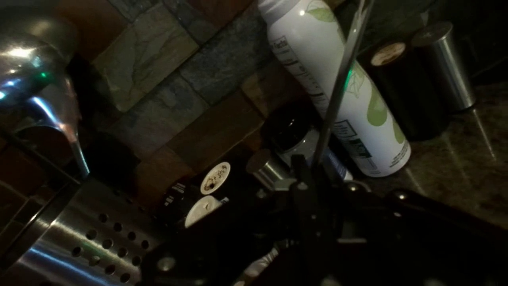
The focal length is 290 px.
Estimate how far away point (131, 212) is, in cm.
26.9
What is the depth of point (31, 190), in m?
0.319
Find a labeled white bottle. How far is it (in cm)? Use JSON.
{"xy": [306, 37], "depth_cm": 20.4}
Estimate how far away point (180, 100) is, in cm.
27.9
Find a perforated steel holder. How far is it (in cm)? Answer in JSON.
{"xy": [81, 244], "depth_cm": 22.9}
